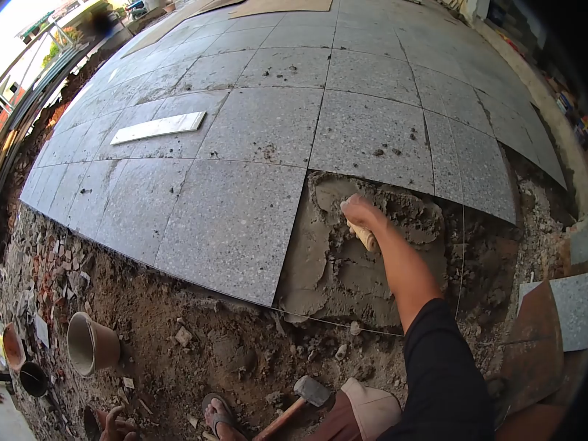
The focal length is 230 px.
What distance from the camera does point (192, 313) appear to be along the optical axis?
0.606 m

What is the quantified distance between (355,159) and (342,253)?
28.7cm

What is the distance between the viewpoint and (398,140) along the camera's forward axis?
66.5cm

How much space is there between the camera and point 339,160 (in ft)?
2.152

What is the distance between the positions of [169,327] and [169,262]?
0.231 m

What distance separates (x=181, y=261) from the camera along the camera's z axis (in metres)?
0.592

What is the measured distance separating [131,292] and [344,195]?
0.824 metres

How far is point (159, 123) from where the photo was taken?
2.742 feet

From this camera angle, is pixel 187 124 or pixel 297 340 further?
pixel 187 124

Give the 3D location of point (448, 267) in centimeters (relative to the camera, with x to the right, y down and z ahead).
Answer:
(45.2, 12.2, 53.2)

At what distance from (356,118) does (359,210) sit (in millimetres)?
442

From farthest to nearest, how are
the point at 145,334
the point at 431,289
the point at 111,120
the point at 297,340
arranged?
the point at 111,120
the point at 145,334
the point at 297,340
the point at 431,289

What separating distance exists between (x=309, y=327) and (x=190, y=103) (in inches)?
40.19

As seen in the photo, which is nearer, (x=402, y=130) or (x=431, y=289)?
(x=431, y=289)

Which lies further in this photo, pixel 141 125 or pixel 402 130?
pixel 141 125

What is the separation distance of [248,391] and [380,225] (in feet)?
1.850

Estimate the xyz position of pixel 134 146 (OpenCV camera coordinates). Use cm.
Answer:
(-72.4, -36.7, 82.0)

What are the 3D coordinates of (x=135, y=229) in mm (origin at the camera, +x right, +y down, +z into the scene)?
(-555, 22, 656)

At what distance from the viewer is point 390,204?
1.957ft

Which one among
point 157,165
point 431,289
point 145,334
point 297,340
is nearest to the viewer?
point 431,289

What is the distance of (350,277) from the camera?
54.9 cm

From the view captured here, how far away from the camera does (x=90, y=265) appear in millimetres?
722

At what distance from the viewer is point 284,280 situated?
0.559 m
